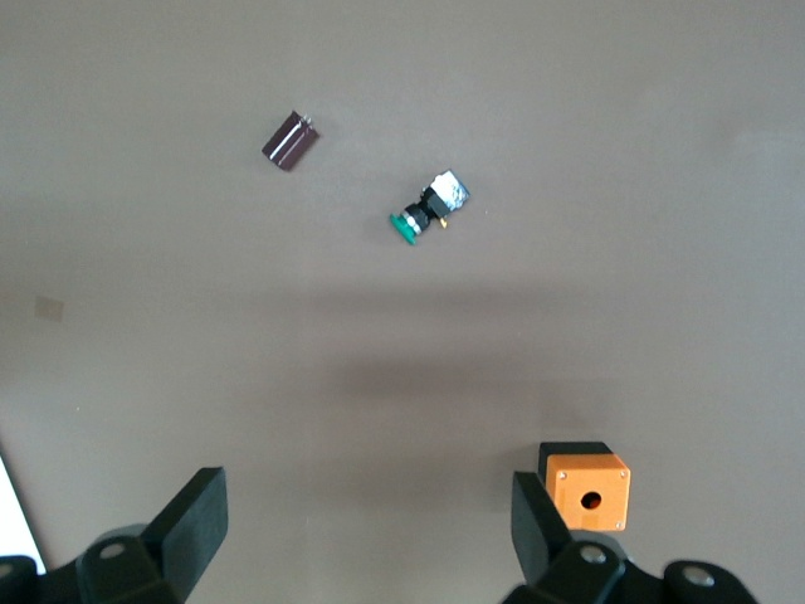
Q: Tell me the sideways offset of the orange cube at x=585, y=485 relative to the end effector.
[A] right by 0.201 m
[B] left by 0.201 m
A: [A]
Q: gripper to the small dark block at x=289, y=140 move?? left right up down fwd back
[A] left by 0.099 m; down by 0.182 m; forward by 0.333 m
[B] right by 0.099 m; down by 0.182 m; forward by 0.333 m
[C] left by 0.099 m; up by 0.182 m; forward by 0.333 m
[D] right by 0.099 m; up by 0.182 m; forward by 0.333 m
A: [C]
Q: from the fingertips, is the green-capped button at x=428, y=212 under 0.9 m away
[A] Yes
[B] No
A: [A]
Q: How far do you have to raise or lower the gripper, in its own frame, to point straight at the orange cube at x=585, y=485?
[A] down by 0.167 m
[B] up by 0.167 m
A: [A]
Q: Along the approach axis only, how far from the fingertips to the orange cube at x=585, y=485?
[A] 0.321 m
[B] 0.183 m
[C] 0.563 m
[D] 0.986 m
A: [A]
